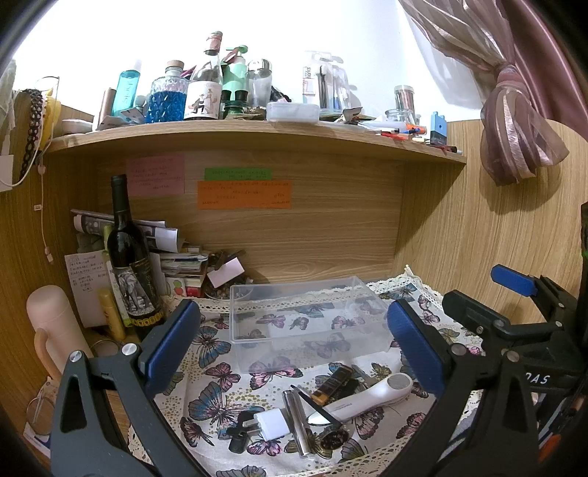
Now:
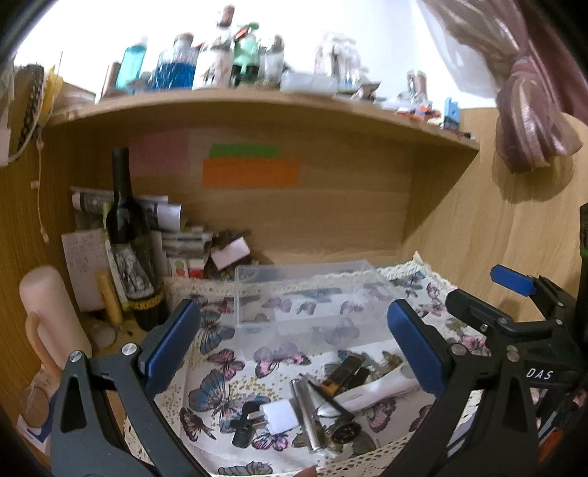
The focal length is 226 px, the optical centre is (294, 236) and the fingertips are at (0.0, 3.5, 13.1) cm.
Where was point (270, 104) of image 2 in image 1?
[258, 132]
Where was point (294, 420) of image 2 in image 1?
[286, 428]
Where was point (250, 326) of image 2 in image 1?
[246, 341]
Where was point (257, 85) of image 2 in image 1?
[246, 112]
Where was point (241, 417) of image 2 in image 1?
[237, 425]
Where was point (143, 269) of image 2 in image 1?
[143, 289]
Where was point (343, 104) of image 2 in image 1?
[327, 130]
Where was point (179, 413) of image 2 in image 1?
[179, 421]
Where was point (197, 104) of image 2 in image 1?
[190, 133]
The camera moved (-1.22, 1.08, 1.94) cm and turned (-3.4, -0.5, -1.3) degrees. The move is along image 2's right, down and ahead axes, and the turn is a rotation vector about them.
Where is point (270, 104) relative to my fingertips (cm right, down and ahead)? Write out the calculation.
In image 1: (258, 132)
Lens distortion: too large to triangulate
Estimated depth ≈ 23.1 cm
Right of the camera ≈ -2.7 cm
Down from the camera ≈ -15.6 cm
Offset = (right, down, depth) - fingertips = (-2.7, -15.6, 23.1) - (0.0, 3.5, 13.1) = (-2.7, -19.1, 10.0) cm
Is that point where the fingertips would close? no
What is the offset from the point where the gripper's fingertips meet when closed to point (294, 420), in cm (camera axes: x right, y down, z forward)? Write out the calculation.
In image 1: (286, 428)
Lens distortion: too large to triangulate
Estimated depth ≈ 17.3 cm
Right of the camera ≈ 0.1 cm
Down from the camera ≈ 18.7 cm
Offset = (right, down, depth) - fingertips = (0.1, 18.7, 17.3) - (0.0, 3.5, 13.1) = (0.1, 15.2, 4.2) cm
Is that point where the fingertips would close? no
